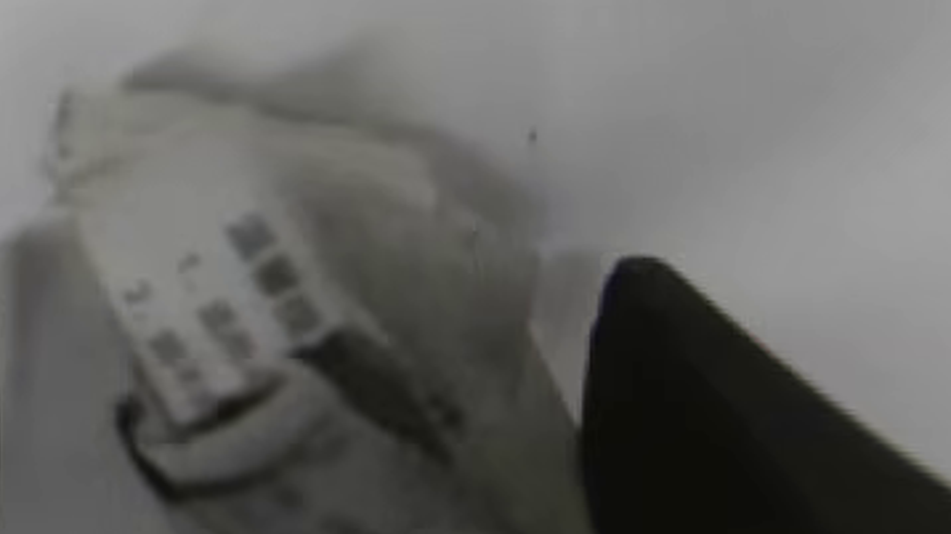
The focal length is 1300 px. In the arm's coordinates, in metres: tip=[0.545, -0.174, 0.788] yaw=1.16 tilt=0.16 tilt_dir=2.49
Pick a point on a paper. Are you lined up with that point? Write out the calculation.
Paper: pixel (317, 426)
Going straight down, the gripper lands at: (295, 370)
Offset right in the picture ≈ 0.001 m
Offset up in the picture ≈ 0.002 m
Picture right, in the arm's axes = (cos(yaw), sin(yaw)) = (cos(1.16), sin(1.16)) = (0.399, 0.917)
Picture up, in the arm's axes = (-sin(yaw), cos(yaw)) = (-0.917, 0.399)
Move = offset right · picture right + offset up · picture up = 0.001 · (0.399, 0.917) + 0.002 · (-0.917, 0.399) = (-0.001, 0.002) m
Goal = tip + move = (0.545, -0.174) + (-0.001, 0.002) = (0.544, -0.172) m
Length of the move = √((-0.001)² + 0.002²) = 0.002 m
Lined up (within 0.02 m)? 0.002 < 0.02, so yes
